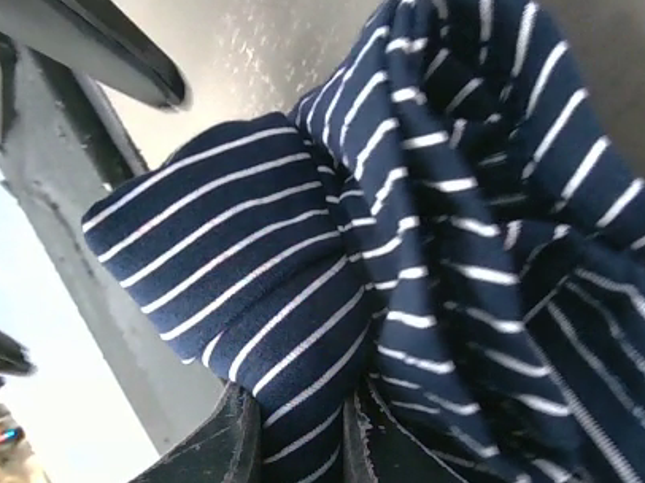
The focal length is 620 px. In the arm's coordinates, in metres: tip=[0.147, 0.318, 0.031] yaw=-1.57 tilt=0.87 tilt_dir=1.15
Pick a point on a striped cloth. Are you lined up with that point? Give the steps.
Striped cloth: pixel (440, 234)
Where the gripper would land if lowered straight down: (370, 343)
Offset right in the picture ≈ 0.040 m
Offset up in the picture ≈ 0.058 m
Picture right, in the arm's axes = (cos(yaw), sin(yaw)) = (cos(-1.57), sin(-1.57)) = (0.001, -1.000)
Picture up, in the arm's axes = (-sin(yaw), cos(yaw)) = (1.000, 0.001)
Move = offset right × picture right + offset up × picture up = 0.040 × (0.001, -1.000) + 0.058 × (1.000, 0.001) = (0.058, -0.040) m
New position = tip + move = (0.147, 0.318) + (0.058, -0.040) = (0.205, 0.278) m
Length of the move = √(0.058² + (-0.040)²) = 0.070 m
Lined up (within 0.02 m)? 0.070 ≥ 0.02, so no
